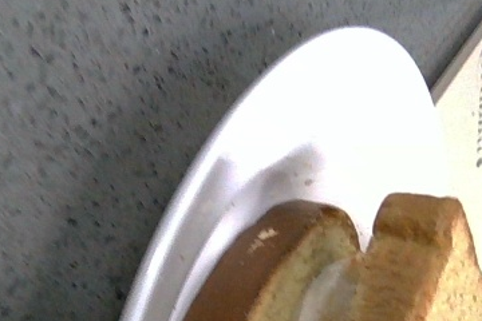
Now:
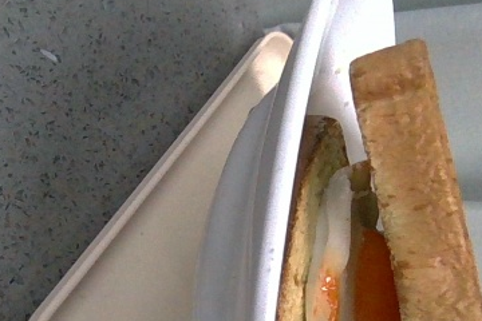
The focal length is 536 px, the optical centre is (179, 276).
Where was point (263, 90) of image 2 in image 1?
out of view
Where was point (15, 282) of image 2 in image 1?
hidden
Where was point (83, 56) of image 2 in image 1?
out of view
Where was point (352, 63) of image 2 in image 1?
moved
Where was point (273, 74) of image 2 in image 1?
out of view
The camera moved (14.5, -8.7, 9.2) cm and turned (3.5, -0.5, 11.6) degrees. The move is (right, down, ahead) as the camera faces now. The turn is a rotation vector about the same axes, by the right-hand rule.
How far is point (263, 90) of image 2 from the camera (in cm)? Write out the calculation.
Match in image 1: out of view, so can't triangulate
Estimated depth ~ 30.6 cm
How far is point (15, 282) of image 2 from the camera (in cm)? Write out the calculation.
Match in image 1: hidden, so can't triangulate
Estimated depth ~ 17.5 cm
